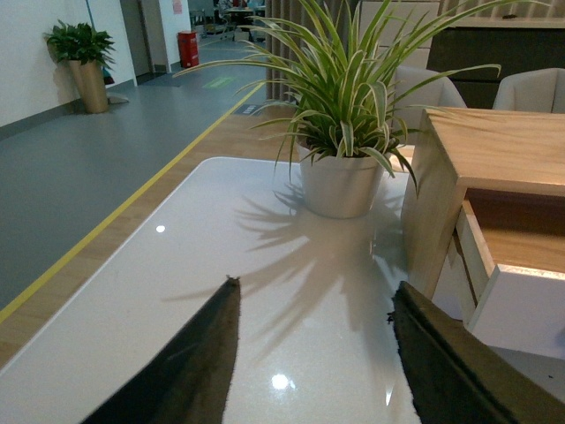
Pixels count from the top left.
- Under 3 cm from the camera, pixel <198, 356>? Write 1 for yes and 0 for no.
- 0
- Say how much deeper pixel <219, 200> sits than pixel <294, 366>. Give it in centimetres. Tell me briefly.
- By about 32.1 cm.
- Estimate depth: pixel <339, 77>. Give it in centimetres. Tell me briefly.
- 53.6 cm, roughly.
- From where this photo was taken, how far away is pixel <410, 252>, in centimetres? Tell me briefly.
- About 53.8 cm.
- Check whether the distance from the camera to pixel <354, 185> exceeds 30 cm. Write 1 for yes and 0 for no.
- 1
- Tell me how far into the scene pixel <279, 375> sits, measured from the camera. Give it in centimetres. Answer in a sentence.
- The depth is 39.5 cm.
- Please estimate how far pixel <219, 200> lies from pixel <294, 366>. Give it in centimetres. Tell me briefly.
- Approximately 40.6 cm.
